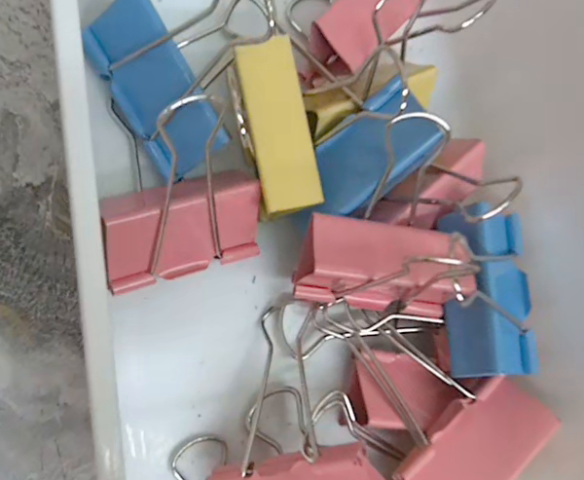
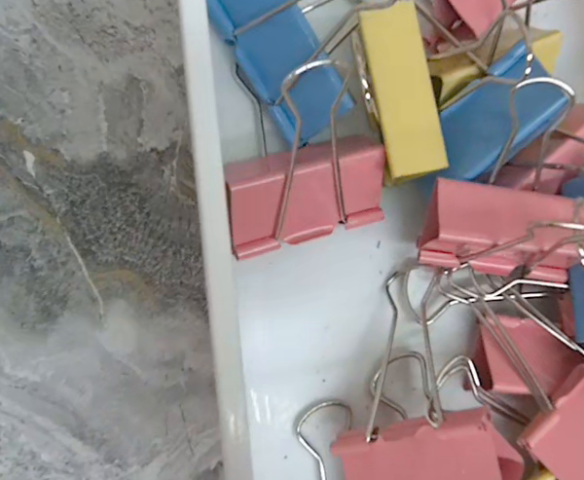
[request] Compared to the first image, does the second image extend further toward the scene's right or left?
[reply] Left
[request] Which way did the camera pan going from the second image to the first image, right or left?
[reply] Right
